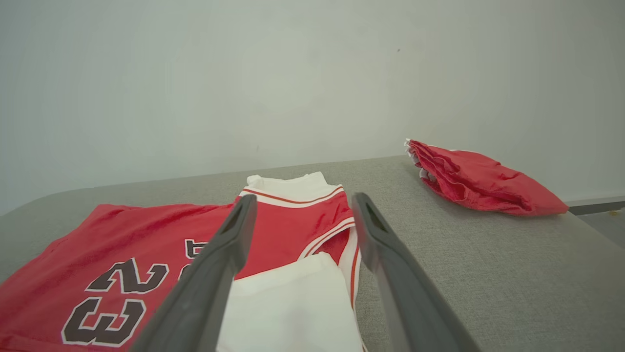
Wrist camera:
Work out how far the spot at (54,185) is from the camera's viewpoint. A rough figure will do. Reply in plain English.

Relative to the camera, the spot at (54,185) sits at a depth of 0.75 meters.

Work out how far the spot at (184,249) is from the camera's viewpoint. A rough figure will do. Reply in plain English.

Relative to the camera, the spot at (184,249) sits at a depth of 0.28 meters.

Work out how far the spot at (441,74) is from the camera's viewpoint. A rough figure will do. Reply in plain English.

Relative to the camera, the spot at (441,74) sits at a depth of 0.58 meters.

